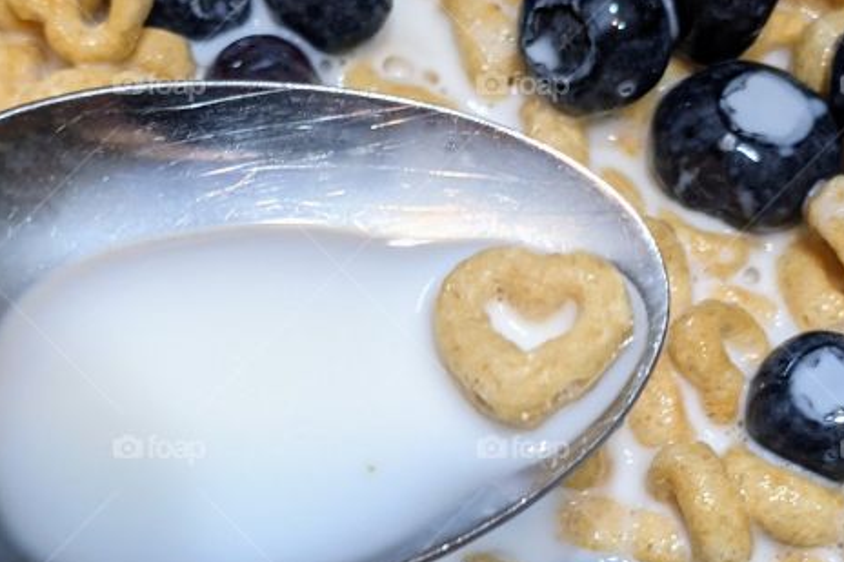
> How wide do my fingers need to spread to hold the heart-shaped cheerio at column 535, row 301 (mm)? Number only.
13
